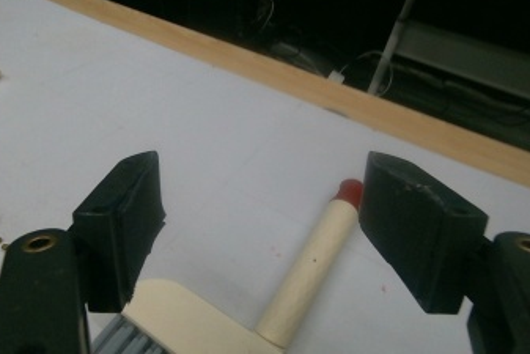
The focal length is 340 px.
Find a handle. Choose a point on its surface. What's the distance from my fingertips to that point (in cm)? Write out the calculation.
Where the fingertips would meet: pixel (260, 185), depth ≈ 11.2 cm
Handle: pixel (282, 318), depth ≈ 20.3 cm
Ahead = object depth - fingertip depth = 20.3 - 11.2 = 9.1 cm
Right of the fingertips ≈ 2.0 cm
Down from the fingertips ≈ 8.5 cm
Straight-line distance = √(ahead² + right² + down²) = √(9.1² + 2.0² + 8.5²) = 12.6 cm
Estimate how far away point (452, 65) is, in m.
1.404
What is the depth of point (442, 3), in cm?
129.2
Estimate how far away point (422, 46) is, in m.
1.418
